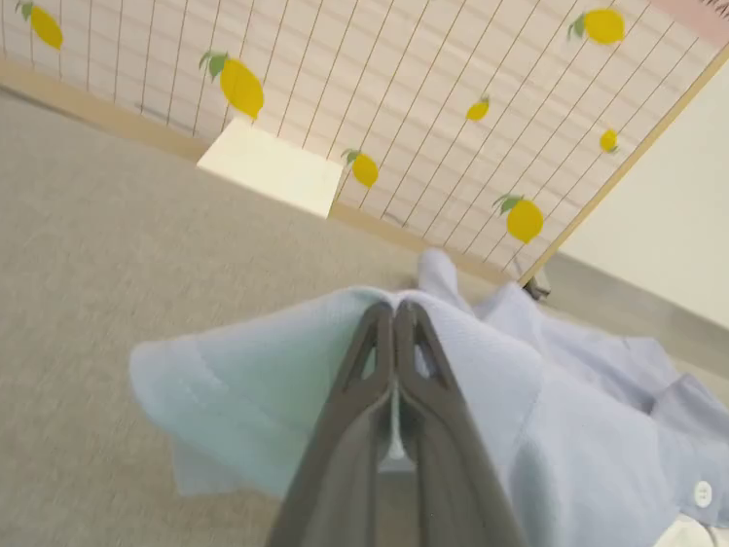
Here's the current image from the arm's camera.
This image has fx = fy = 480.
Ranking the spot at 434,208 and the screen located at 341,50 by depth, the farther comes out as the spot at 434,208.
Measured from the camera, the closer of the spot at 35,279 and the spot at 261,43 is the spot at 35,279.
The spot at 64,197 appears at a camera distance of 32.0 cm.
As the crow flies, the screen located at 341,50 to the spot at 64,197 is 58.9 cm.
The picture puts the spot at 14,230 at a depth of 28.6 cm.
From where the picture was taken, the spot at 670,321 is about 136.5 cm away.
The camera depth at the spot at 509,264 is 103.7 cm.
